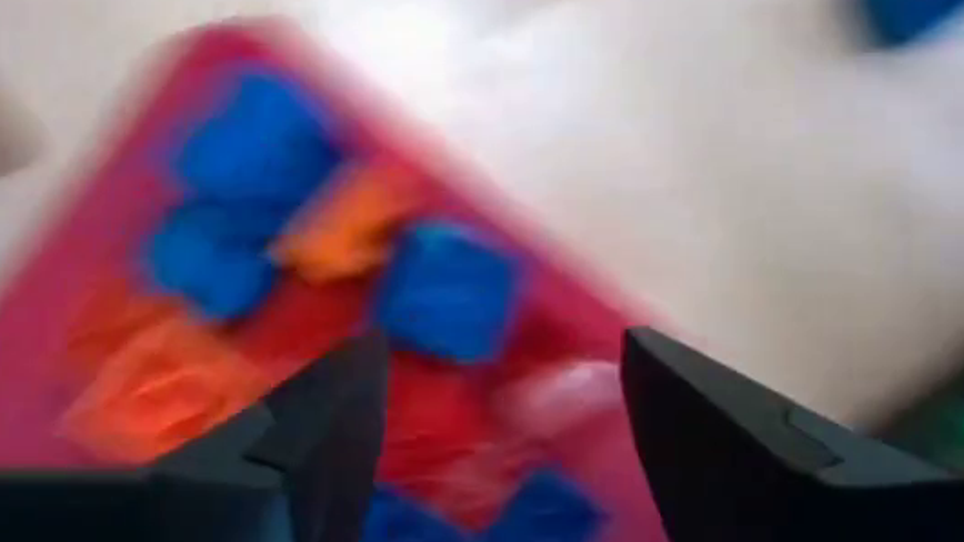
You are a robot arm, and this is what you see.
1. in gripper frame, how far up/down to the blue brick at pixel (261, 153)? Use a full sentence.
For the arm to point straight at the blue brick at pixel (261, 153), its up/down shift in the gripper's frame is 2.8 cm up.
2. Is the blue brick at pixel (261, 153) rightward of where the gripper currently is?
no
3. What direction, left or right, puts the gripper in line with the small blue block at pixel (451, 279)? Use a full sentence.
The lateral correction needed for the small blue block at pixel (451, 279) is to the left.
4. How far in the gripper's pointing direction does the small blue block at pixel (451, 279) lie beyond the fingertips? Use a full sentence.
Ignoring sideways offset, the small blue block at pixel (451, 279) is ahead of the fingertips along the gripper's axis by 4.1 cm.
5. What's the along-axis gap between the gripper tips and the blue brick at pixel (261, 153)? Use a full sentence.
In the gripper's forward direction, the gap from the tips to the blue brick at pixel (261, 153) measures 3.9 cm.
